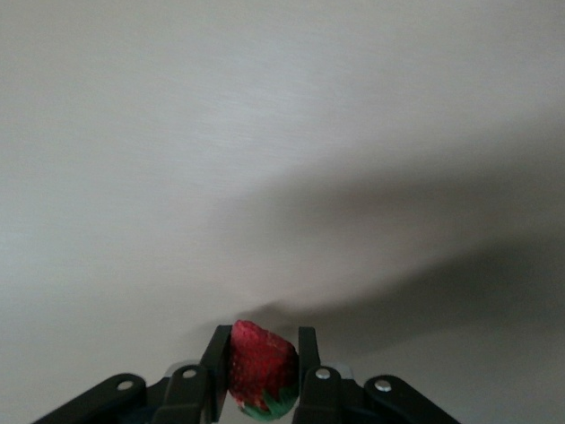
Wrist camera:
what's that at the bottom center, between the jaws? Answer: It's a red strawberry with green leaves at its lower end.
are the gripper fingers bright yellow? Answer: No, the gripper fingers are black.
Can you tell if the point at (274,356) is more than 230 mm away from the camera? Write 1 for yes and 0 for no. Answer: 0
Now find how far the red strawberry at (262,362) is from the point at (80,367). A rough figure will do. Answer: 120 mm
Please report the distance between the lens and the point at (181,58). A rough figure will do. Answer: 157 mm
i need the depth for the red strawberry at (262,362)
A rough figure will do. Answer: 135 mm
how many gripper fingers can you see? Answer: Two fingers
